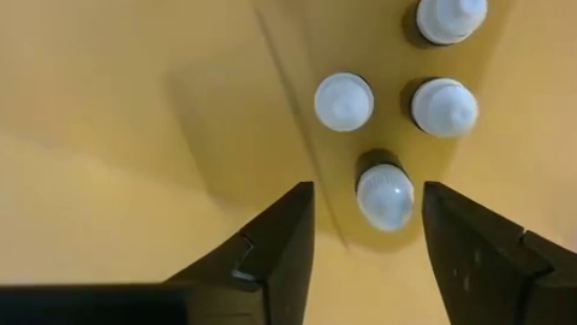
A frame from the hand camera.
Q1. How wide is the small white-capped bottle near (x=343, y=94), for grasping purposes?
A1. 1.7 cm.

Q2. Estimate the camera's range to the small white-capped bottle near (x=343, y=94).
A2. 11.1 cm.

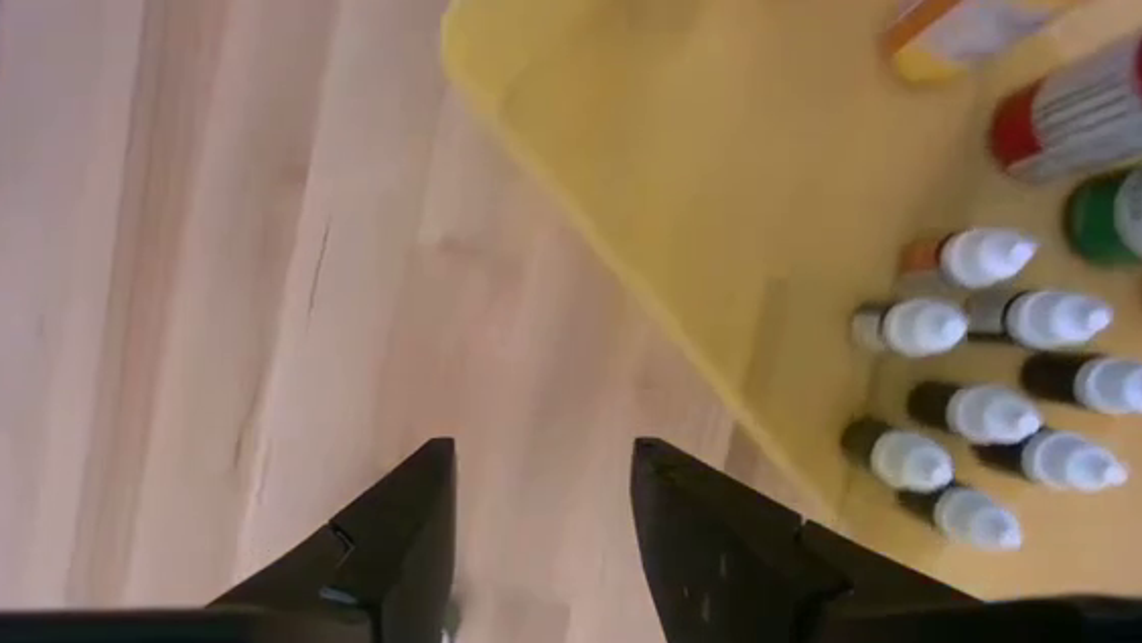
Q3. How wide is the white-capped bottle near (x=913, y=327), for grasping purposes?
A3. 1.7 cm.

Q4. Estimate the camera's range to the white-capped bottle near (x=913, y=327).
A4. 19.9 cm.

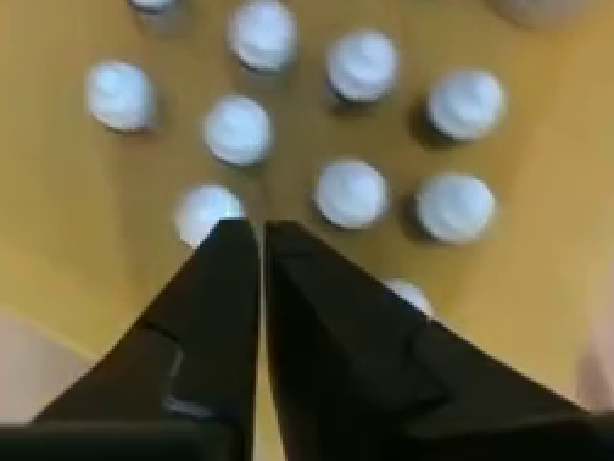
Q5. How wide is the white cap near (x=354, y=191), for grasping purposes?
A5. 1.9 cm.

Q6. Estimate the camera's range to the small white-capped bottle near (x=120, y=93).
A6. 21.1 cm.

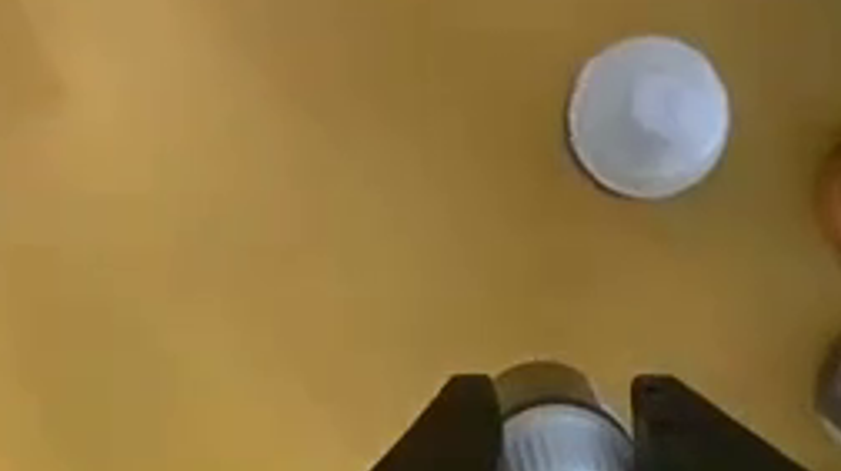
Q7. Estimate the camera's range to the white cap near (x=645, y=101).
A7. 11.2 cm.

